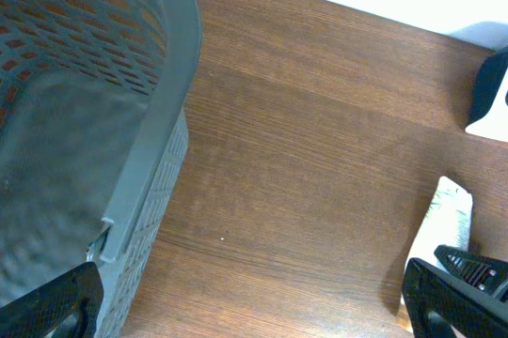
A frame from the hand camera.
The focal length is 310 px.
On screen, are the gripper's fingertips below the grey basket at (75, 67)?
Yes.
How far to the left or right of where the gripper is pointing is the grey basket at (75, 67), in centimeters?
23.4cm to the left, approximately.
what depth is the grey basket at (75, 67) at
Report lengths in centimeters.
I'd say 39.4cm.
